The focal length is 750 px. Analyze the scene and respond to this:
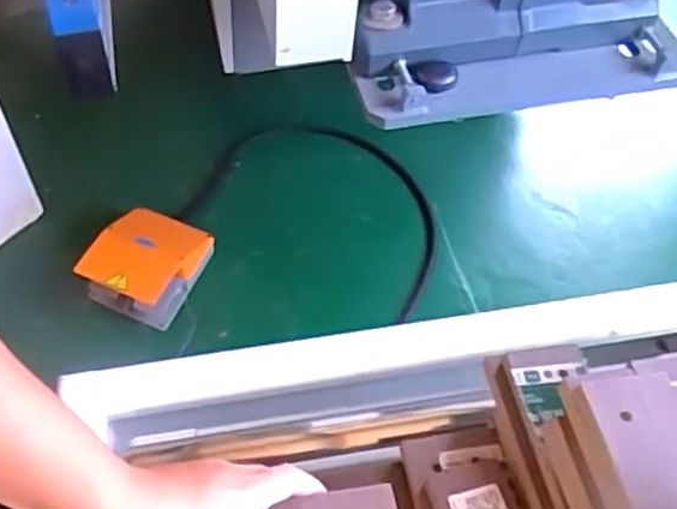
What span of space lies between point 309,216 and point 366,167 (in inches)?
6.82

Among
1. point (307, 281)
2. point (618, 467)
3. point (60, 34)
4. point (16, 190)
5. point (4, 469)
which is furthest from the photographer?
point (307, 281)

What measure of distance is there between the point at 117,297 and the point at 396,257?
579mm

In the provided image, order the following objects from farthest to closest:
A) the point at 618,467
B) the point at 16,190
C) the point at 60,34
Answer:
the point at 16,190, the point at 60,34, the point at 618,467

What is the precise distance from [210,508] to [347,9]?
25.40 inches

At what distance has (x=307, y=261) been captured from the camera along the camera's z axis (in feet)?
5.222

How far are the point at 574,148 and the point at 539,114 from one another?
12.2cm

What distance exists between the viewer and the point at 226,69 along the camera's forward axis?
5.284 feet

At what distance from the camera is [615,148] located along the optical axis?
6.360ft

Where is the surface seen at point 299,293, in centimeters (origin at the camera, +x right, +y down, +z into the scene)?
(-8.7, 7.6, 156.9)

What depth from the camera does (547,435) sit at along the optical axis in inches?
23.74

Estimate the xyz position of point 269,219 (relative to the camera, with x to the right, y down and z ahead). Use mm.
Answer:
(-155, -80, 1622)

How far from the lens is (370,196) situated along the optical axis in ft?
5.402

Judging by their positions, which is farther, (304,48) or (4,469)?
(304,48)

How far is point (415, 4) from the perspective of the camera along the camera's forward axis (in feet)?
3.317

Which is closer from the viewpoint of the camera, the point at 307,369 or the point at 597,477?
the point at 597,477

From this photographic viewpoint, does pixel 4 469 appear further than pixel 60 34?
No

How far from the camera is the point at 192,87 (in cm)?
162.1

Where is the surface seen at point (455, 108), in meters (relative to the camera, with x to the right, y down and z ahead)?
(0.158, -0.204, 1.040)

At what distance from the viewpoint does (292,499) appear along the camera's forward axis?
20.61 inches

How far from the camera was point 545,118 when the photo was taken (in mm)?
1949

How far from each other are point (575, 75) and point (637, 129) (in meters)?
0.871

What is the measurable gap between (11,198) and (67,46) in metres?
0.935
